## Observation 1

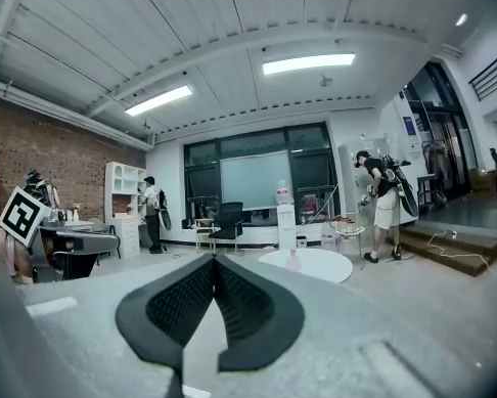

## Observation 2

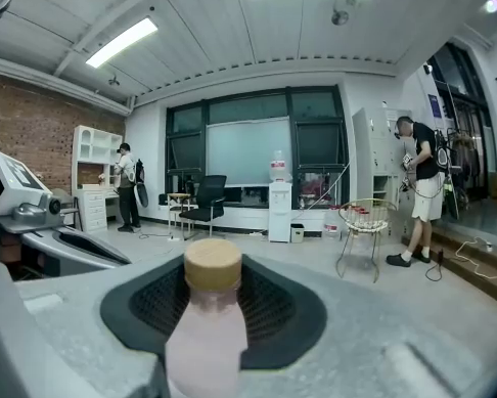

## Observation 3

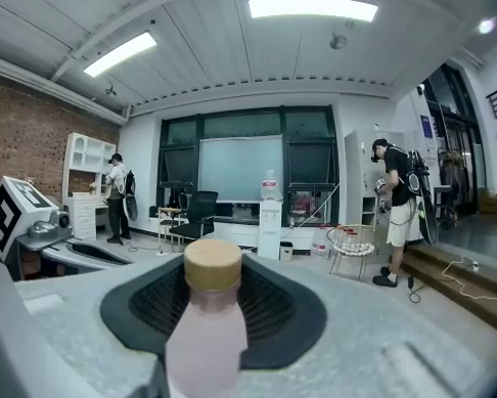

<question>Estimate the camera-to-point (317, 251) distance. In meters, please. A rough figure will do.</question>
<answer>roughly 2.2 m</answer>
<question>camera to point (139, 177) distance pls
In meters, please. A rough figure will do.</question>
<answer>roughly 2.7 m</answer>
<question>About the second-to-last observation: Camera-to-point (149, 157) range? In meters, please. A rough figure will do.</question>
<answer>roughly 2.8 m</answer>
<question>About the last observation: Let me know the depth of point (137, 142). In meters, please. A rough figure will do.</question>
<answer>roughly 2.7 m</answer>
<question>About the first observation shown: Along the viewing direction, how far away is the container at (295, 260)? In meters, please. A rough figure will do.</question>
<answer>roughly 0.8 m</answer>
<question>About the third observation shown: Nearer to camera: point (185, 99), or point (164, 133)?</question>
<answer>point (185, 99)</answer>
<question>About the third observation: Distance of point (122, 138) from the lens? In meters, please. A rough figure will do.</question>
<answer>roughly 2.7 m</answer>
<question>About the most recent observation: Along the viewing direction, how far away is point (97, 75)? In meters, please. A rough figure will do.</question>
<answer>roughly 1.1 m</answer>
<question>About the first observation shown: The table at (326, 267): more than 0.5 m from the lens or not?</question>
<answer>yes</answer>
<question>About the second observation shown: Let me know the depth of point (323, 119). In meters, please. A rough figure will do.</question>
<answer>roughly 2.5 m</answer>
